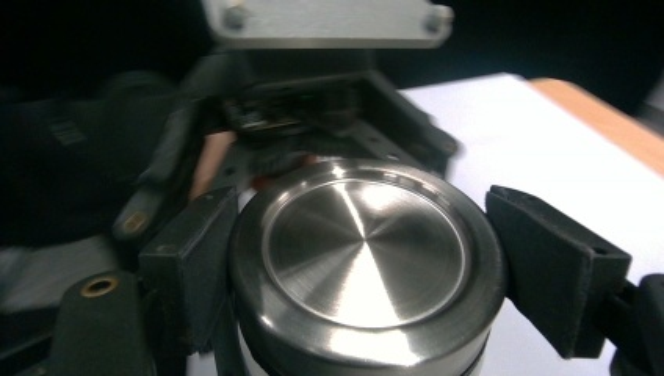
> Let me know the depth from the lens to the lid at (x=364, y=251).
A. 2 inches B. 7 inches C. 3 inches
C
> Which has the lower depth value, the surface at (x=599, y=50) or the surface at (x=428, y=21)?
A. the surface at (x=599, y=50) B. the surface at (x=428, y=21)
B
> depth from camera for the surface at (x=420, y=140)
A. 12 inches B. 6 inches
B
